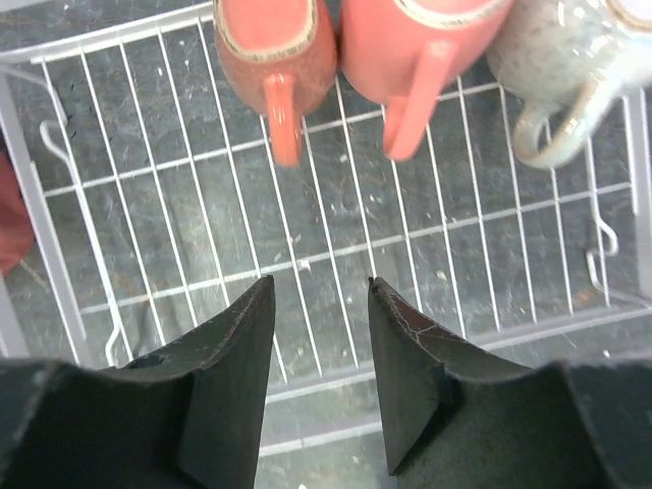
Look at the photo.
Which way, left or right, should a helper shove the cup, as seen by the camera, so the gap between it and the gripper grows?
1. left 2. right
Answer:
2
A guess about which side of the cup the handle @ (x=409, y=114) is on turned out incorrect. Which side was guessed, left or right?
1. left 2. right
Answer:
2
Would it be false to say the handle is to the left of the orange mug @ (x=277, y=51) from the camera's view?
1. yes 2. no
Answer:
1
